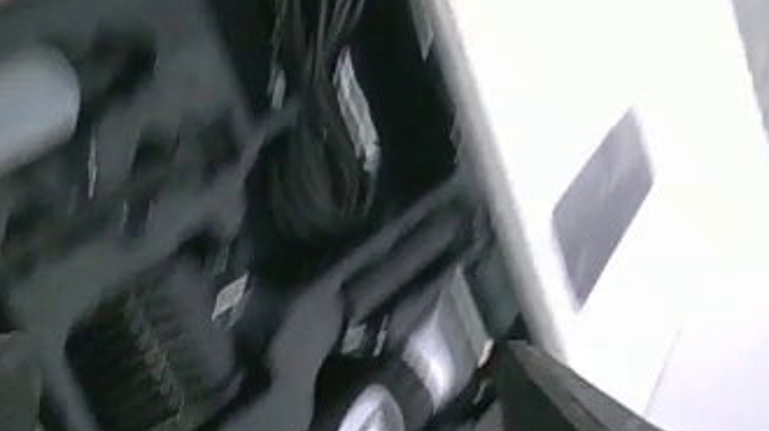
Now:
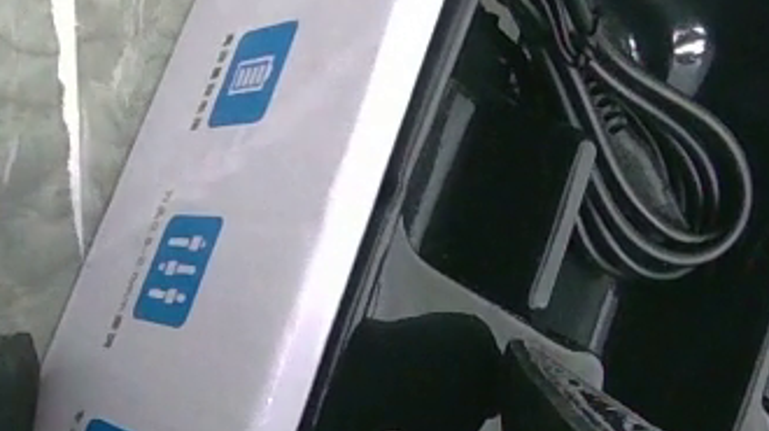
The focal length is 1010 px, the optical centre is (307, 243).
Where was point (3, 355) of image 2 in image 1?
on the gripper
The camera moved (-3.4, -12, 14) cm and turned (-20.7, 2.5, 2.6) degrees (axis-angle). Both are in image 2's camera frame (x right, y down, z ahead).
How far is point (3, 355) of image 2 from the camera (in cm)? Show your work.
Match in image 1: it moves with the camera, so can't triangulate
Estimated depth: about 13.2 cm
